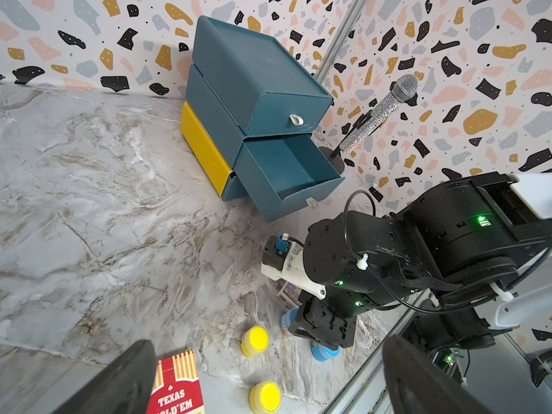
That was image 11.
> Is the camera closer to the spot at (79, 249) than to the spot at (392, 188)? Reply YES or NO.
YES
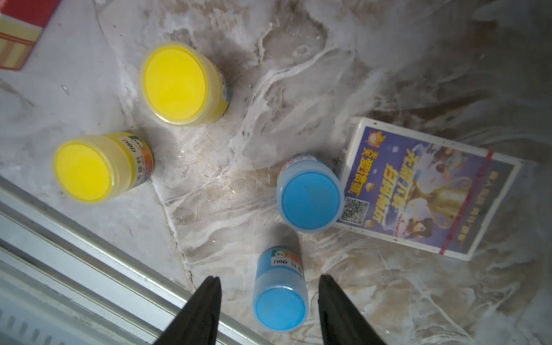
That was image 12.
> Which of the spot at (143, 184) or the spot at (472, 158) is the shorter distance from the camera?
the spot at (472, 158)
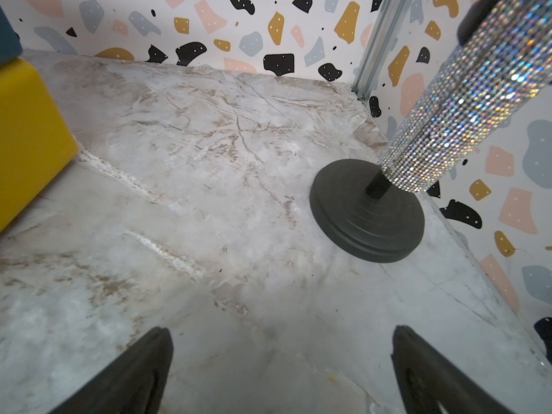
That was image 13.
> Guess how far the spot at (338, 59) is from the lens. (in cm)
approx. 42.5 cm
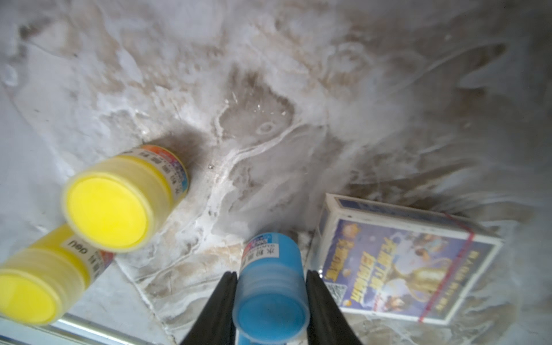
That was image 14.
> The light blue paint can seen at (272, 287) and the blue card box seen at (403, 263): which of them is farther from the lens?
the blue card box
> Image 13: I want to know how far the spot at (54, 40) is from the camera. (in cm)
approx. 32.9 cm
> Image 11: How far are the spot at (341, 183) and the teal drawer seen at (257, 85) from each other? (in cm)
approx. 47.0 cm
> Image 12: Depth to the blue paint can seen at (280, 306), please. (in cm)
approx. 11.6 cm
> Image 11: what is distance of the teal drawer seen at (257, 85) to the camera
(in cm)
approx. 34.0 cm
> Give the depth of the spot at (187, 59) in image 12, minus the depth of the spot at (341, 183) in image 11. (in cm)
-65.3 cm
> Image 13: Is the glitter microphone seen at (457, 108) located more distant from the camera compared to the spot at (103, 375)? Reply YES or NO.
YES
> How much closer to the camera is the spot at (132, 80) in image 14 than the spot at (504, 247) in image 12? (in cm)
5.5 cm
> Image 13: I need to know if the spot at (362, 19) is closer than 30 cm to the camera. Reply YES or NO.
NO
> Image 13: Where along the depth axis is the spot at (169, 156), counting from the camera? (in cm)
approx. 23.4 cm
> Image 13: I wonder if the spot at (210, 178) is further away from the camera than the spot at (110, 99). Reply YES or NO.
NO
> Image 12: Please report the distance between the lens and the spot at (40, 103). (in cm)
approx. 12.1 cm
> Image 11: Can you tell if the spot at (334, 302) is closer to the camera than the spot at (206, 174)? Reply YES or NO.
YES
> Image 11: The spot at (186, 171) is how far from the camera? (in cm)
approx. 48.5 cm
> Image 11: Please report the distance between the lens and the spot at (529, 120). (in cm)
approx. 56.2 cm
